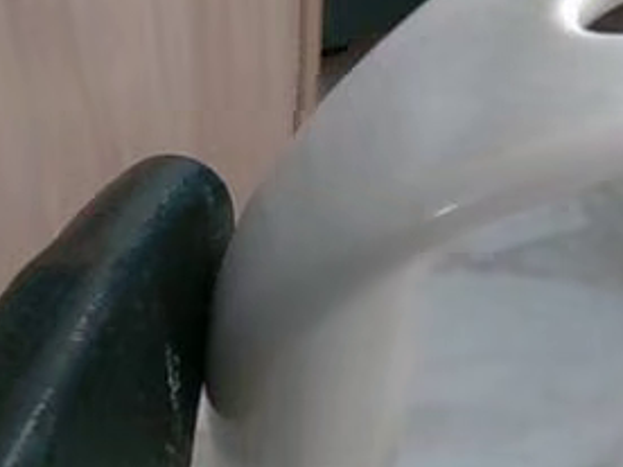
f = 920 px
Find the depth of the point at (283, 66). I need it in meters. 0.900 meters.
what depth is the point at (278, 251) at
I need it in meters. 0.080 meters.
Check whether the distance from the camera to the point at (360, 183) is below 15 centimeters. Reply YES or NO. YES.
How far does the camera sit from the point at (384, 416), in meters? 0.095 meters.
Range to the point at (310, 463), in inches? 3.7 inches.
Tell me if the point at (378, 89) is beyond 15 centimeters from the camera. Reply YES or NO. NO.
